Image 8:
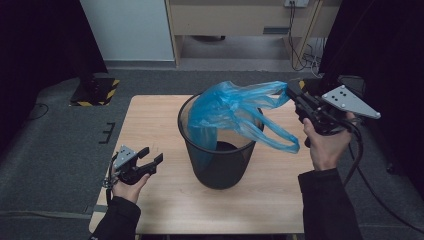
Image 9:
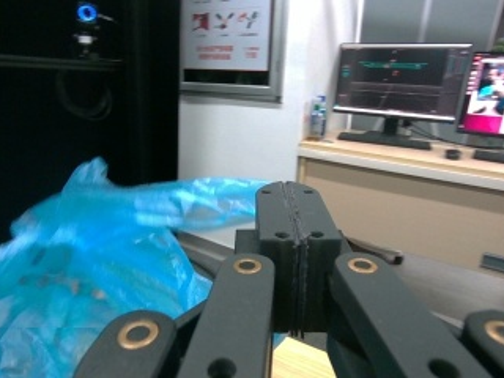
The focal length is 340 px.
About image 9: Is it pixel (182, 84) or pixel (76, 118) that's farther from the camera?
Pixel (182, 84)

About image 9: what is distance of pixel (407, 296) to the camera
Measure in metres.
Roughly 0.06m

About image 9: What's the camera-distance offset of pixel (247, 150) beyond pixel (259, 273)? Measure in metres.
Roughly 1.65m

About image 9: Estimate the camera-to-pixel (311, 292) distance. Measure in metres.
Roughly 0.08m

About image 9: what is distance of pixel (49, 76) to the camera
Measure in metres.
Roughly 1.39m

